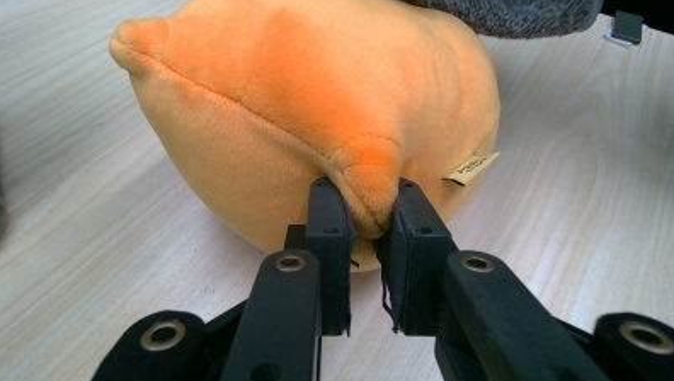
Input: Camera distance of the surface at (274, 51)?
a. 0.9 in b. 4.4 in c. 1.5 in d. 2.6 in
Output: b
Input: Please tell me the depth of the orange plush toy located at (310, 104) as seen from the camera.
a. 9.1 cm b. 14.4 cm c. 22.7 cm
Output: a
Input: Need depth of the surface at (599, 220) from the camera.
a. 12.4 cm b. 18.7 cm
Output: b
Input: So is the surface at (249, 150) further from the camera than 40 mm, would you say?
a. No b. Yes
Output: b
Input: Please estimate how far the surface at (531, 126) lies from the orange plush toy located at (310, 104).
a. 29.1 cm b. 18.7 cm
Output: b
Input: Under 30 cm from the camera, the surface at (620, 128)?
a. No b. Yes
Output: b
